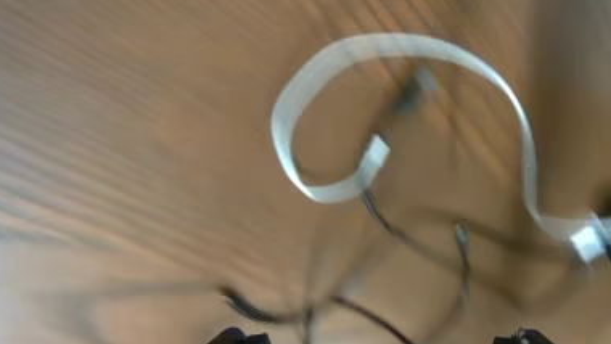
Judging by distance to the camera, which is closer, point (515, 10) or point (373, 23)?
point (373, 23)

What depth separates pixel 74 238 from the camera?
313 mm

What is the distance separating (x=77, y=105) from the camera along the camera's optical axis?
28.8 centimetres

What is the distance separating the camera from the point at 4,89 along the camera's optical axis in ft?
0.88

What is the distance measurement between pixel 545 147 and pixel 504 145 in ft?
0.27

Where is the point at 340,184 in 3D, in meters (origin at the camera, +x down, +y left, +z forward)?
(0.009, -0.028, 0.407)

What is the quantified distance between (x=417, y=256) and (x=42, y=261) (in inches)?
12.33

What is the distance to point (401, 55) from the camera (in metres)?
0.39

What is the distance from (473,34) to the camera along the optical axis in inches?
16.76

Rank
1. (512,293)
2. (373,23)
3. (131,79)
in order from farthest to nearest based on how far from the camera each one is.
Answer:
1. (512,293)
2. (373,23)
3. (131,79)

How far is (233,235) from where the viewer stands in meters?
0.37

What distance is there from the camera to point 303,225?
401 millimetres

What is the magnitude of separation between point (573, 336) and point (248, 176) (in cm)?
71.7

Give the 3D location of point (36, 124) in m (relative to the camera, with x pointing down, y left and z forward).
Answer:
(-0.024, 0.132, 0.281)

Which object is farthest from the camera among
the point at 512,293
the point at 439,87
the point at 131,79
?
the point at 512,293

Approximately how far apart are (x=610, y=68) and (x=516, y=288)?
0.964 ft

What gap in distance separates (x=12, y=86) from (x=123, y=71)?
0.164 feet

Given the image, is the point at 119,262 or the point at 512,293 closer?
the point at 119,262

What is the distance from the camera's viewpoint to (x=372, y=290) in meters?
0.47

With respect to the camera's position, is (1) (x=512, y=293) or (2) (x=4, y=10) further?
(1) (x=512, y=293)

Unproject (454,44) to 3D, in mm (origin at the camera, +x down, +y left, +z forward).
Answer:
(-106, -123, 419)

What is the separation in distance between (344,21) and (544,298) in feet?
1.76

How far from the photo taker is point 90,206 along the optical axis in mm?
311
